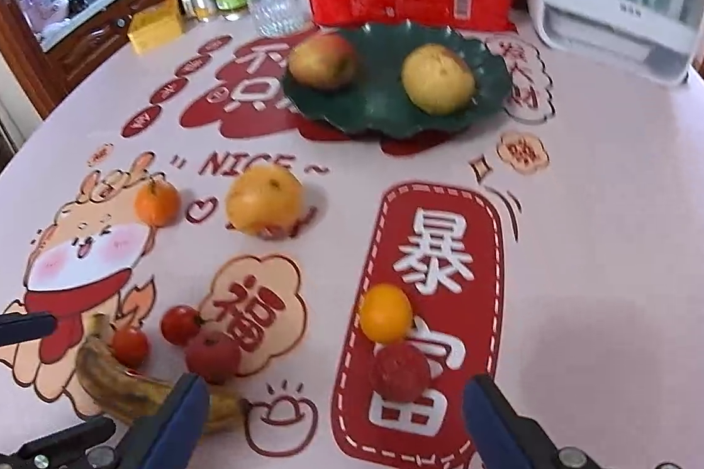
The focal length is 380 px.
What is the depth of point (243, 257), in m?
0.280
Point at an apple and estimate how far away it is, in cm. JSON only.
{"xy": [323, 60], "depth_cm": 32.5}
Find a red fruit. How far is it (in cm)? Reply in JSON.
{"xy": [400, 370], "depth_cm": 20.1}
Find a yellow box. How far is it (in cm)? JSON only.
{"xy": [155, 23], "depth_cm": 53.6}
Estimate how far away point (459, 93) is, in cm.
29.8
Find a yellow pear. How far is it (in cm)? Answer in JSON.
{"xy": [436, 77], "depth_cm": 29.1}
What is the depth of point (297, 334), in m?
0.243
